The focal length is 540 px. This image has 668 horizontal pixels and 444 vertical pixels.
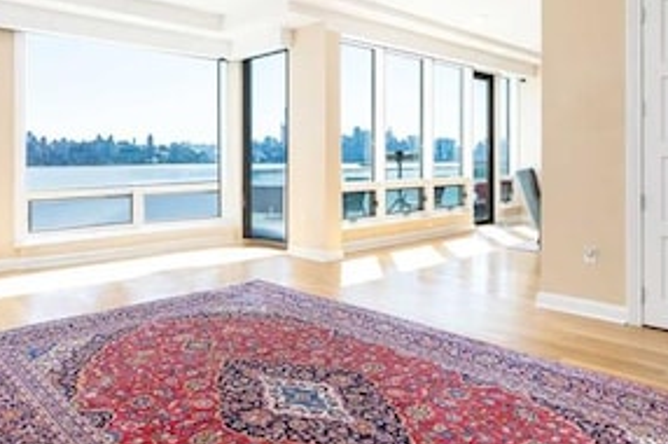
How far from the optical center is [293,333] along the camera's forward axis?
3.86m

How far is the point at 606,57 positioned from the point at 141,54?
17.0ft

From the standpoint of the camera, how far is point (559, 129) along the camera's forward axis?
4658 millimetres

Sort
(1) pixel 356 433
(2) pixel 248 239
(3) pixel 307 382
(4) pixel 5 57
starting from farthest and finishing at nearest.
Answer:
(2) pixel 248 239, (4) pixel 5 57, (3) pixel 307 382, (1) pixel 356 433

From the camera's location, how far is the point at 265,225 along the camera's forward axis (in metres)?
7.65

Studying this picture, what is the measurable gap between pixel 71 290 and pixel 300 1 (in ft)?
12.8

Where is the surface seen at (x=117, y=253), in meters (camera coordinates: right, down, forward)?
(-2.70, 0.37, 6.37)

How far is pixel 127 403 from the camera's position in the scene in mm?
2703

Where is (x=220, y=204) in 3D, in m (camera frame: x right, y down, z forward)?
(-1.71, -0.29, 7.66)

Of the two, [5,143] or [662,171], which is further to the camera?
[5,143]

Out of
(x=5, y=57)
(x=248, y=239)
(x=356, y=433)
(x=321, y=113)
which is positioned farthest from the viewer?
(x=248, y=239)

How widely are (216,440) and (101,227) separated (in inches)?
186

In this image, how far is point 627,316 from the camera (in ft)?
14.7

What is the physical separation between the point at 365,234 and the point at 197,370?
4576mm

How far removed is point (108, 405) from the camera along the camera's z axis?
2669 millimetres

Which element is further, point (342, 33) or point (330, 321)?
point (342, 33)

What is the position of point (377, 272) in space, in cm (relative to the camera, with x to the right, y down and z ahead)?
(38, 48, 599)

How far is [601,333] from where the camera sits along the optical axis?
4274 mm

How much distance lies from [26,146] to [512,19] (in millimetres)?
6388

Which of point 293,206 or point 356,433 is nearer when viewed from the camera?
point 356,433

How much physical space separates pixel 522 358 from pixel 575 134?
6.46 feet

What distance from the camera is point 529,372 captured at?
133 inches

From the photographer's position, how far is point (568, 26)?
4513 mm
